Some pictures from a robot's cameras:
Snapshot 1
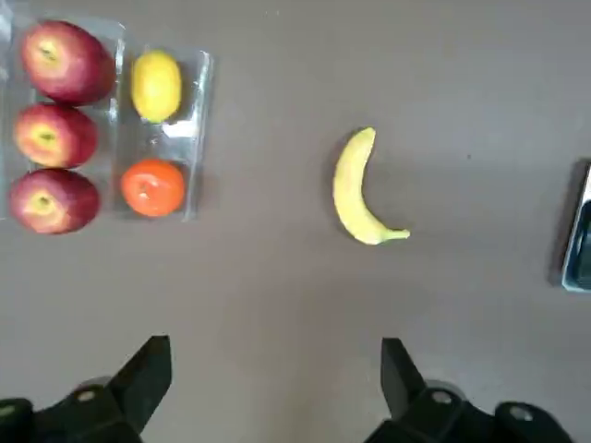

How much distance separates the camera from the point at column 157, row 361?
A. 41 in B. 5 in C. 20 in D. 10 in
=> B. 5 in
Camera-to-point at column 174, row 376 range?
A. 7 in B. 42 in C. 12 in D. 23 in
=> D. 23 in
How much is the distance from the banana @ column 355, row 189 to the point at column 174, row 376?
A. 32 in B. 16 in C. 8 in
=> B. 16 in
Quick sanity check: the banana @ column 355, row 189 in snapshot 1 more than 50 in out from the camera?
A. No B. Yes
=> A. No
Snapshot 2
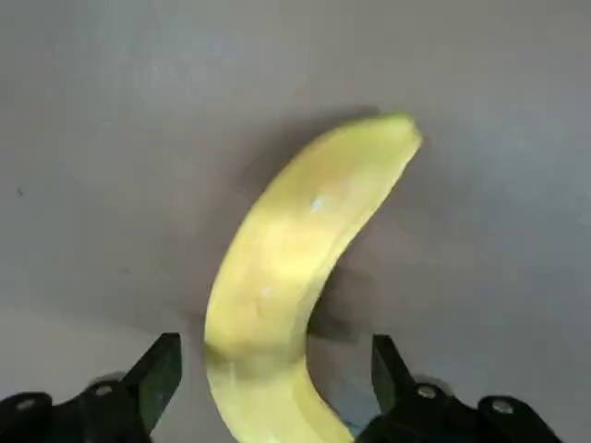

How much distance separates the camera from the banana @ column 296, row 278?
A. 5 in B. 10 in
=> A. 5 in
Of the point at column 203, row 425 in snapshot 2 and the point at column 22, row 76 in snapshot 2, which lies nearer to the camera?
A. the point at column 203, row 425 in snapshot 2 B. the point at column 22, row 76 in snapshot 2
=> B. the point at column 22, row 76 in snapshot 2
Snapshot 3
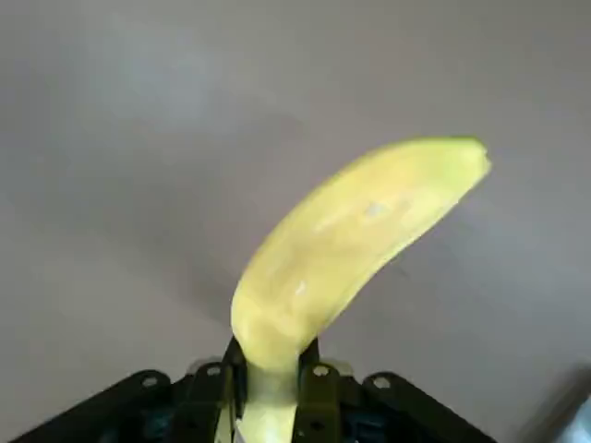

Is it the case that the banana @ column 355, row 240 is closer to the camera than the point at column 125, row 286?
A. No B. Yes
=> B. Yes
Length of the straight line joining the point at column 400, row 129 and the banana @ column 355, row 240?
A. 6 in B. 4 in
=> A. 6 in
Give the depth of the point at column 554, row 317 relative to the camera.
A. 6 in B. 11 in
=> B. 11 in
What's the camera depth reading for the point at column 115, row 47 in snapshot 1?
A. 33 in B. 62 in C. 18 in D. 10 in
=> C. 18 in
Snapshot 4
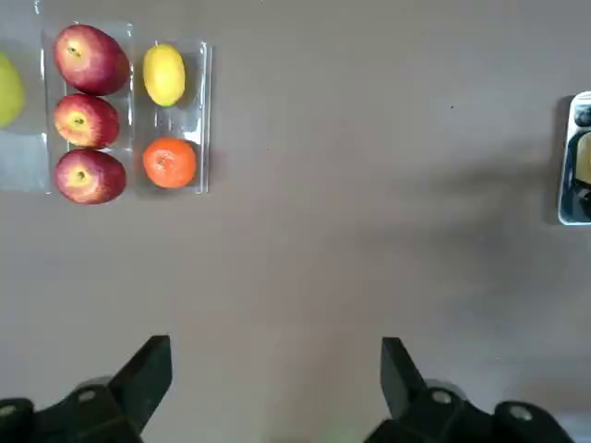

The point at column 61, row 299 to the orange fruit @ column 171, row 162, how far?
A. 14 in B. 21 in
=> A. 14 in
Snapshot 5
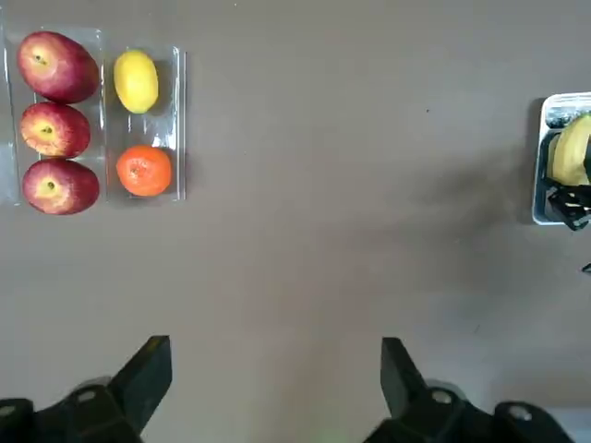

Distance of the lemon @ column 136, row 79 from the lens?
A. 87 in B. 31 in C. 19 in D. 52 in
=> C. 19 in
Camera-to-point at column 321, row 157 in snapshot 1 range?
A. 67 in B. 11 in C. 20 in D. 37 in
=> C. 20 in
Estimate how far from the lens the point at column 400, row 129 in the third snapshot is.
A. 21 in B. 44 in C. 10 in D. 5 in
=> C. 10 in
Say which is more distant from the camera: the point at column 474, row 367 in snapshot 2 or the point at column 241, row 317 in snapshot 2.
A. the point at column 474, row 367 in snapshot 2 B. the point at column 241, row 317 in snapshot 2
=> A. the point at column 474, row 367 in snapshot 2
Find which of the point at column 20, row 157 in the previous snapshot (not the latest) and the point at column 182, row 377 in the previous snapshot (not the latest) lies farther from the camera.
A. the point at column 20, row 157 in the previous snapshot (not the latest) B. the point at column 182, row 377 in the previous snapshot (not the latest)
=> B. the point at column 182, row 377 in the previous snapshot (not the latest)
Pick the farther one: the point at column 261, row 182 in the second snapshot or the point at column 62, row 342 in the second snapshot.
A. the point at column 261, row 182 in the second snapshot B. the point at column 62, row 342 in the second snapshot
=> B. the point at column 62, row 342 in the second snapshot
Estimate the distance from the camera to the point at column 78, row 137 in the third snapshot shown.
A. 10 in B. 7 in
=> A. 10 in
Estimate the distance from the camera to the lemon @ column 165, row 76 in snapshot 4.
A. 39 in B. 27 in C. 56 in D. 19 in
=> D. 19 in
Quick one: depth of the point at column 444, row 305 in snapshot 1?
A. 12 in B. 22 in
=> B. 22 in
